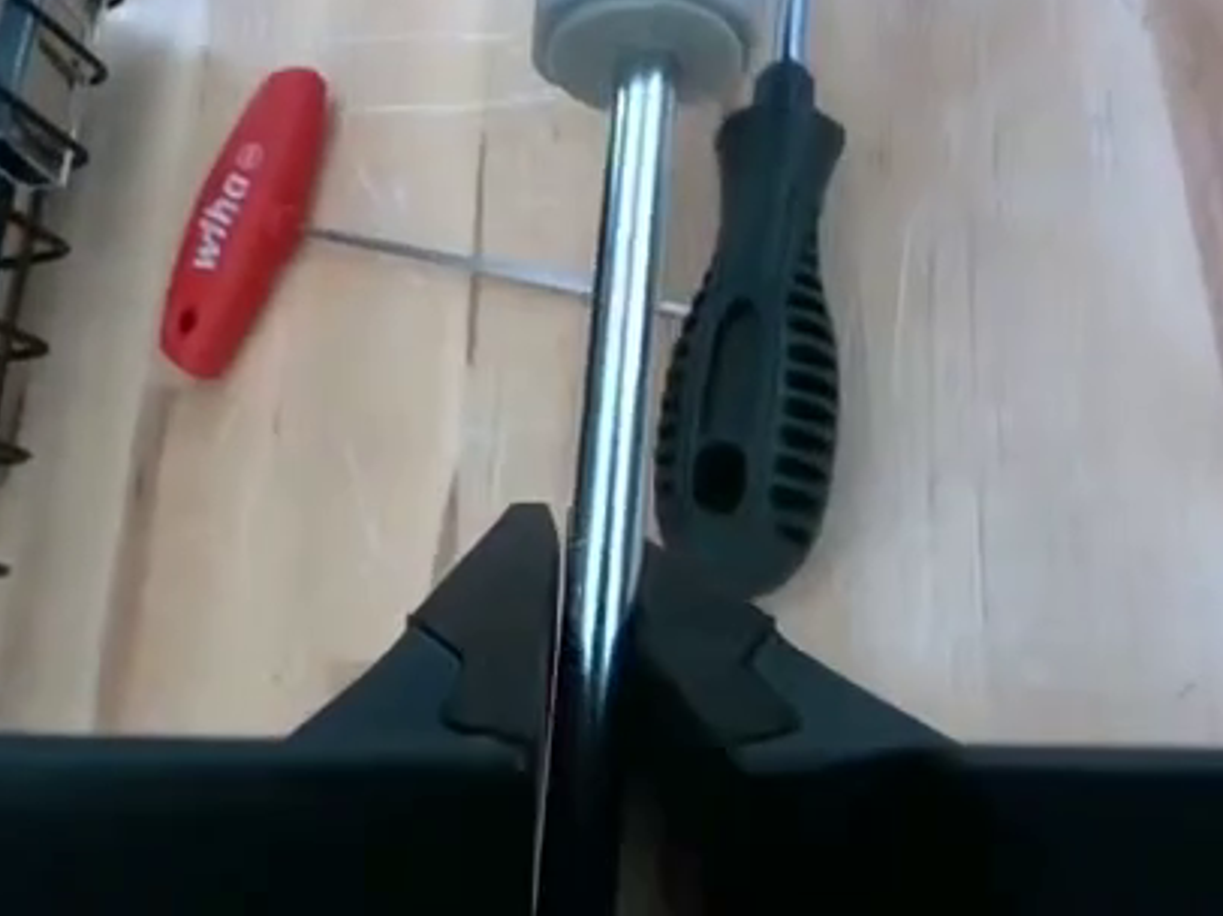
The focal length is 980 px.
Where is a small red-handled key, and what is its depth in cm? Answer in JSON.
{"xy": [257, 194], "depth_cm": 22.5}
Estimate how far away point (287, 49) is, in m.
0.258
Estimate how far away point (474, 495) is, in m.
0.191
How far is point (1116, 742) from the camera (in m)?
0.132
